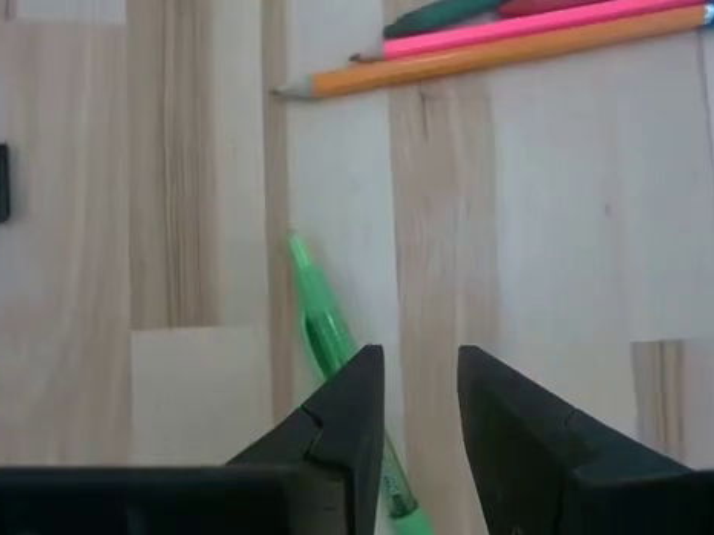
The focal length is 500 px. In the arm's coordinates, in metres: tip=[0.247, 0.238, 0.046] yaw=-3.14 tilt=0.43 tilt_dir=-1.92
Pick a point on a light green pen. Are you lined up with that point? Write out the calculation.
Light green pen: at (319, 315)
Spot straight below the gripper: (376, 341)
Error right in the image ≈ -0.019 m
Error up in the image ≈ 0.009 m
Image right, in the arm's axes = (cos(yaw), sin(yaw)) = (cos(-3.14), sin(-3.14)) = (-1.000, -0.002)
Image up, in the arm's axes = (-sin(yaw), cos(yaw)) = (0.002, -1.000)
Move = error right × image right + error up × image up = -0.019 × (-1.000, -0.002) + 0.009 × (0.002, -1.000) = (0.019, -0.009) m
New position = tip + move = (0.247, 0.238) + (0.019, -0.009) = (0.266, 0.229) m
Distance to move = √(0.019² + (-0.009)²) = 0.021 m
Lined up (within 0.02 m)? 0.021 ≥ 0.02, so no
